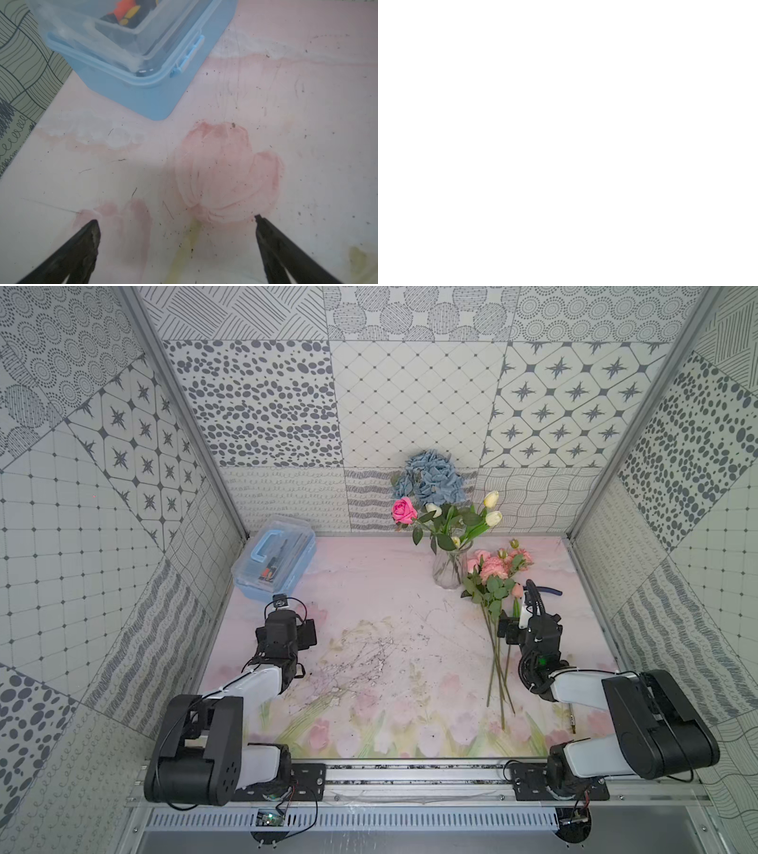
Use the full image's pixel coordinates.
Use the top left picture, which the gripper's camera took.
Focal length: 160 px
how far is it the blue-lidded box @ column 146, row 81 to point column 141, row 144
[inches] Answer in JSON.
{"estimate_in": 3.0}
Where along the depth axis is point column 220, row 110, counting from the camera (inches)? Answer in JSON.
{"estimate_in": 8.0}
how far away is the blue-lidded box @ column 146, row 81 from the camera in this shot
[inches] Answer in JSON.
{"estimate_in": 5.2}
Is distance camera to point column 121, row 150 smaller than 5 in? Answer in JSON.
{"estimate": false}
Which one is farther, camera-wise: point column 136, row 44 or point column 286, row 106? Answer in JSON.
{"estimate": "point column 286, row 106"}
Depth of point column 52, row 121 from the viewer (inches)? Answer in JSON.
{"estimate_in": 7.9}
